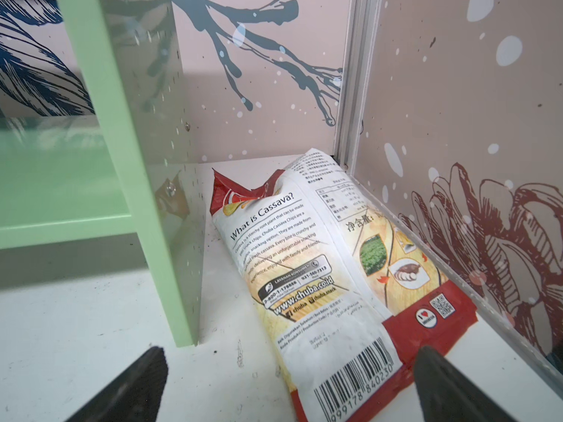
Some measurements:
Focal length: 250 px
Question: How far away along the pointing direction is the printed snack bag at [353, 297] from the gripper fingertips? Round it.
Answer: 9cm

Question: To grab the printed snack bag, do I steer left or right?
Answer: right

